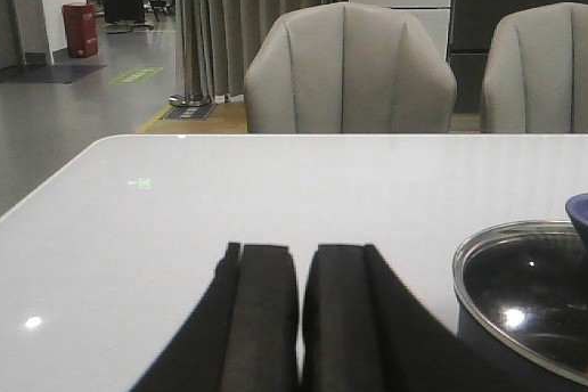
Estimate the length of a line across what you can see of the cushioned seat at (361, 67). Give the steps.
Real size: about 44.2 cm
Endpoints: (250, 67), (448, 67)
Size in the image = 448 - 250 = 198 px
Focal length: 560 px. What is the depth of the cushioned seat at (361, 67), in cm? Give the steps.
Depth = focal length * real size / size in the image = 560 * 44.2 / 198 = 125.0 cm
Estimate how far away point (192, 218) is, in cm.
62.4
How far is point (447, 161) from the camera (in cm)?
79.0
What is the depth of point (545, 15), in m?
1.286
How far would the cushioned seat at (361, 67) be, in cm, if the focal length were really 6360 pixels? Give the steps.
Depth = focal length * real size / size in the image = 6360 * 44.2 / 198 = 1419.8 cm
